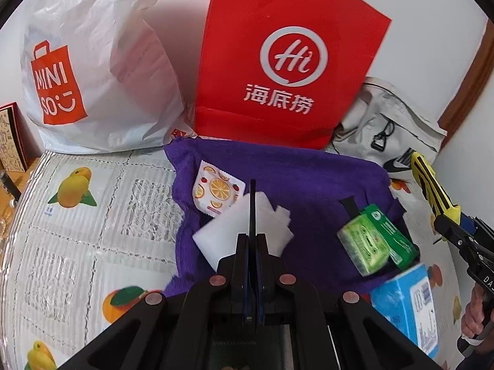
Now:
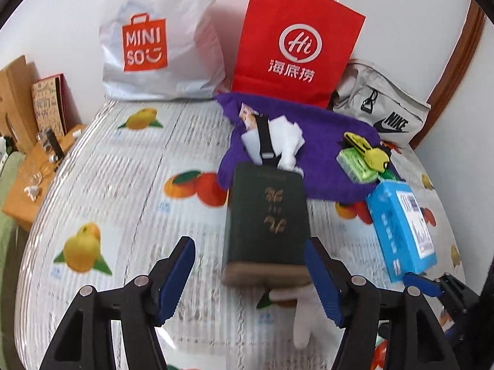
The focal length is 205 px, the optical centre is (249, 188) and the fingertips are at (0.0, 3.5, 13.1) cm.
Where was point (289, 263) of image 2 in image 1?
out of view
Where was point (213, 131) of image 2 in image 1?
[162, 210]
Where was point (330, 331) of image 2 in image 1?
out of view
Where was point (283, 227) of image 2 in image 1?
out of view
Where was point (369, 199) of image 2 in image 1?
[374, 293]
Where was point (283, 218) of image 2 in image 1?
out of view
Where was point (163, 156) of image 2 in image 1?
[97, 256]
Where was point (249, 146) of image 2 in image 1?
[206, 252]
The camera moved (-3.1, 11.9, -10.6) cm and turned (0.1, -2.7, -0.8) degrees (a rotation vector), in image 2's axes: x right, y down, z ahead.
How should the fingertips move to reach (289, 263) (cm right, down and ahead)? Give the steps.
Match in image 1: out of view, so can't triangulate
Depth ≈ 16.3 cm
Right of the camera ≈ 3.3 cm
Down from the camera ≈ 6.4 cm
From the fingertips = (right, down, depth) − fingertips = (3.3, 6.4, 16.3) − (0.0, 3.5, 13.1) = (3.3, 2.9, 3.2) cm
Is that point where the fingertips would close? no
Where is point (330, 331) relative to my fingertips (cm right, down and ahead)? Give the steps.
Match in image 1: out of view, so can't triangulate
Depth ≈ 18.0 cm
Right of the camera ≈ 9.3 cm
Down from the camera ≈ 16.7 cm
From the fingertips = (right, down, depth) − fingertips = (9.3, 16.7, 18.0) − (0.0, 3.5, 13.1) = (9.3, 13.2, 4.9) cm
Is that point where the fingertips would close? no
